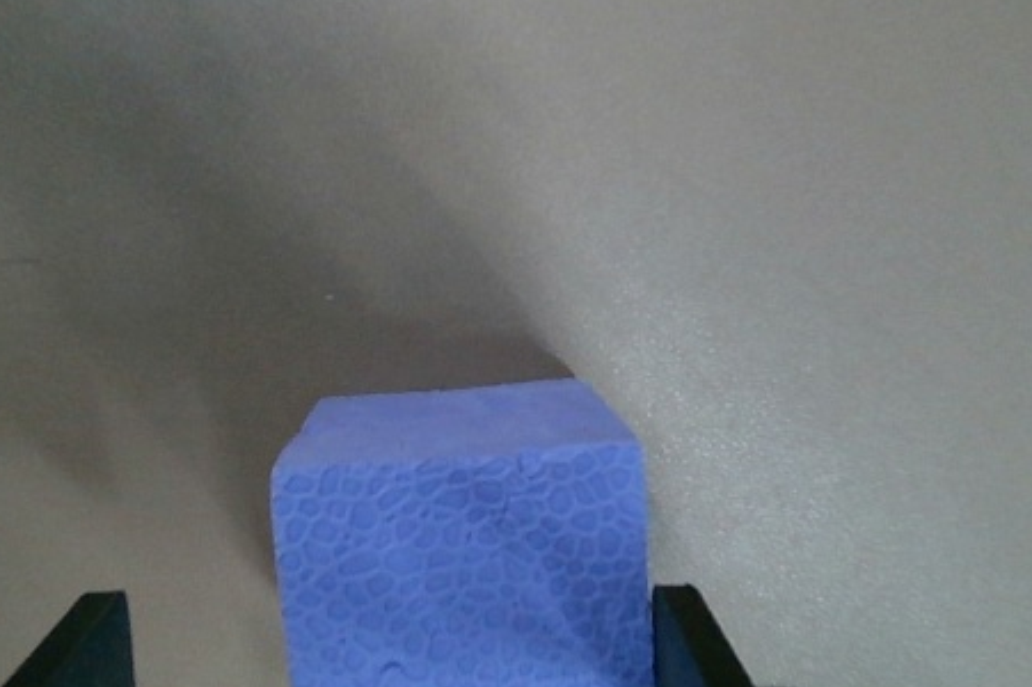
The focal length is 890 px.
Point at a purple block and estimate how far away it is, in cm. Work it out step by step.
Location: (463, 575)
Edge pixels: (285, 615), (648, 587)
Size in the image = sqrt((648 - 285)^2 + (615 - 587)^2) = 364 px
Actual size ≈ 5.8 cm
Distance = focal length * actual size / size in the image = 890 * 5.8 / 364 = 14.2 cm
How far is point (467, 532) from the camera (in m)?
0.140
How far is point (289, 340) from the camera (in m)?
0.197
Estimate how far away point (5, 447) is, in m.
0.199
